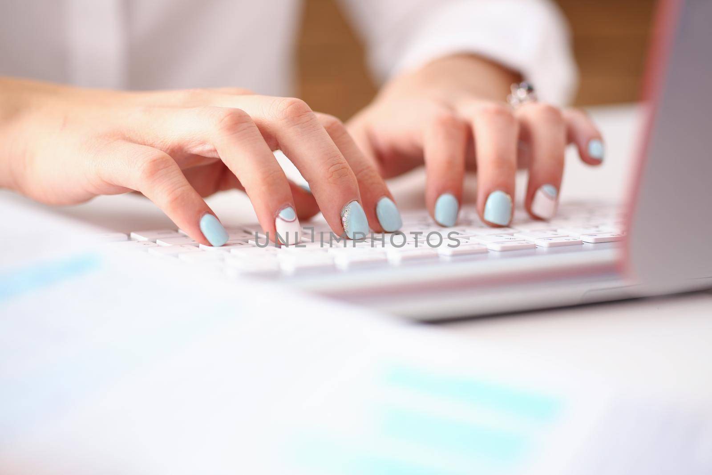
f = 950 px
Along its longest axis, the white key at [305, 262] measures 1.8 cm.
